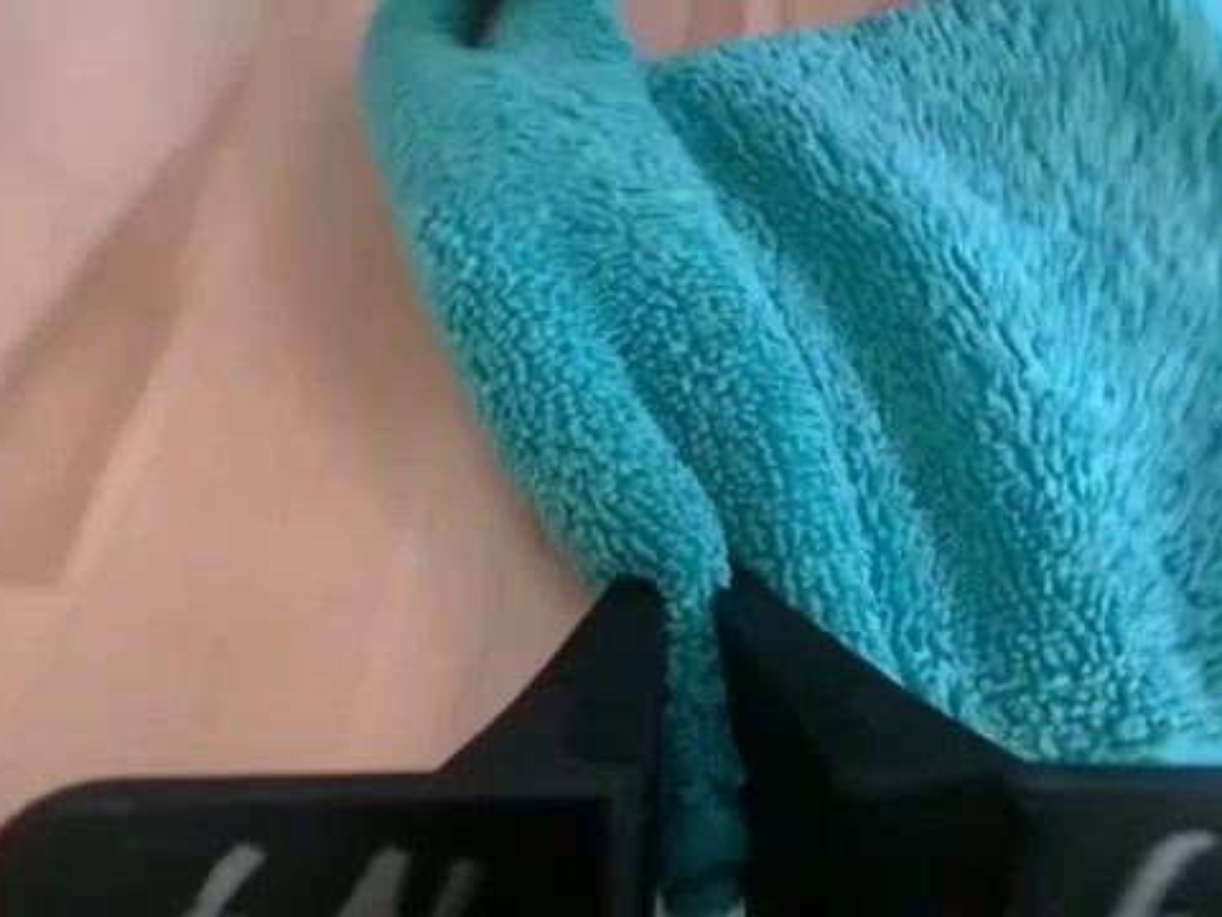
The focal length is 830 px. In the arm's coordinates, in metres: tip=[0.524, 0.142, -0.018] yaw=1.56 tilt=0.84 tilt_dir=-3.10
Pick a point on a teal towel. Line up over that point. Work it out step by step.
Teal towel: at (658, 520)
Where the gripper would land: (685, 601)
Error right in the image ≈ -0.004 m
Error up in the image ≈ 0.006 m
Image right, in the arm's axes = (cos(yaw), sin(yaw)) = (cos(1.56), sin(1.56)) = (0.011, 1.000)
Image up, in the arm's axes = (-sin(yaw), cos(yaw)) = (-1.000, 0.011)
Move = error right * image right + error up * image up = -0.004 * (0.011, 1.000) + 0.006 * (-1.000, 0.011) = (-0.006, -0.004) m
Goal = tip + move = (0.524, 0.142) + (-0.006, -0.004) = (0.518, 0.138) m
Length of the move = sqrt((-0.006)^2 + (-0.004)^2) = 0.007 m
Already lined up (within 0.02 m)? 0.007 < 0.02, so yes
